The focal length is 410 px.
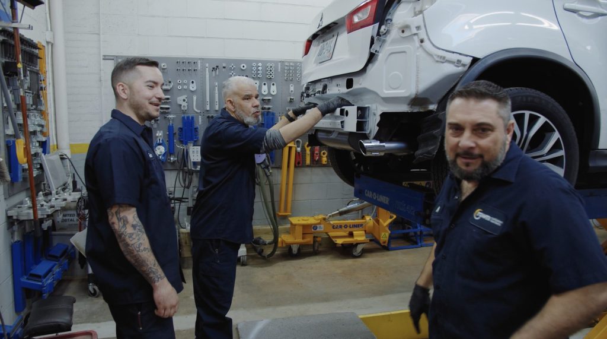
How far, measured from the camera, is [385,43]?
84.4 inches

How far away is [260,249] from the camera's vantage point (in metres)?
5.07

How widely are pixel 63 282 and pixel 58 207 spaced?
1.18 m

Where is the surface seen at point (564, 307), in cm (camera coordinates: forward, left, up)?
(105, -67, -36)

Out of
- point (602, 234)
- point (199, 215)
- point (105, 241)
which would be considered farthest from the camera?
point (602, 234)

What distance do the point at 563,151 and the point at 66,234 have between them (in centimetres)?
422

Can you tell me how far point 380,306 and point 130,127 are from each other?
3.03 metres

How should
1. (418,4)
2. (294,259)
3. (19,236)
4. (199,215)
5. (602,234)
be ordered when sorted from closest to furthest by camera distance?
(418,4) < (199,215) < (19,236) < (294,259) < (602,234)

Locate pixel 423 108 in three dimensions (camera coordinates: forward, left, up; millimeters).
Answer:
(2057, -607, 309)

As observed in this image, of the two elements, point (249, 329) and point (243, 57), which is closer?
point (249, 329)

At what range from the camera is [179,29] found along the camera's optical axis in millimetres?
5113

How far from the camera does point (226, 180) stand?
246cm

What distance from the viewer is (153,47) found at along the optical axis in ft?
16.6

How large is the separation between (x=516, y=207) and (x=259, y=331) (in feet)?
7.22

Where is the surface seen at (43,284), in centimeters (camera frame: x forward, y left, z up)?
(332, 212, -94)

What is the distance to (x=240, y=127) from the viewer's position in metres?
2.39

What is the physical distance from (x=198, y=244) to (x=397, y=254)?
11.7ft

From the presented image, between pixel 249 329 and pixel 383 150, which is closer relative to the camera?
pixel 383 150

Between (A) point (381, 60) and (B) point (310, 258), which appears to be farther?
(B) point (310, 258)

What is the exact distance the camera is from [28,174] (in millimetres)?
3170

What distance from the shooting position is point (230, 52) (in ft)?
17.4

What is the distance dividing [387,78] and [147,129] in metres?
1.21

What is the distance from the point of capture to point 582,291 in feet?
3.38
